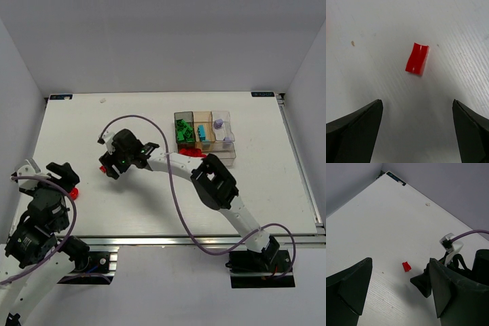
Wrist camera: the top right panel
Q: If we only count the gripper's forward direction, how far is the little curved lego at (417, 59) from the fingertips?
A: approximately 0.044 m
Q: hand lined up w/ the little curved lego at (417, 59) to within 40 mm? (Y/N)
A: Y
